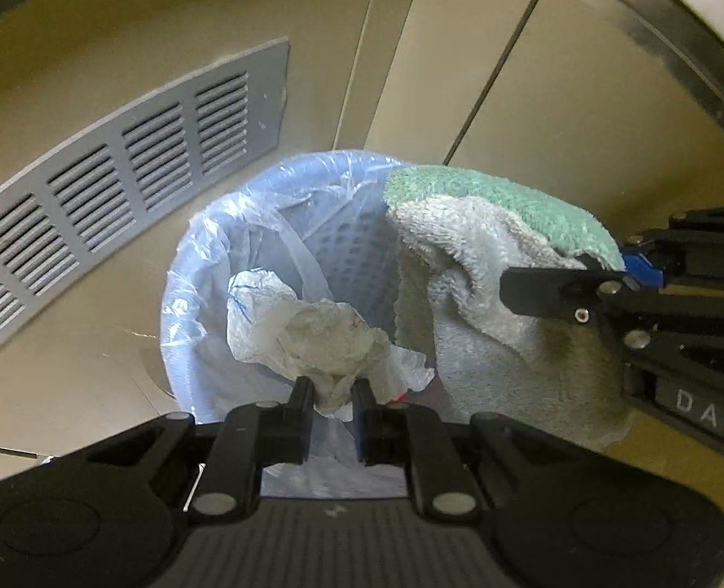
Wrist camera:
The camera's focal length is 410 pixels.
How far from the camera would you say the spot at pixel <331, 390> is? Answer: Depth: 0.145 m.
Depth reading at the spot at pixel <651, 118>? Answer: I'd say 0.157 m.
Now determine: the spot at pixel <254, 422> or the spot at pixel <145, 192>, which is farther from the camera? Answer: The more distant is the spot at pixel <145, 192>.
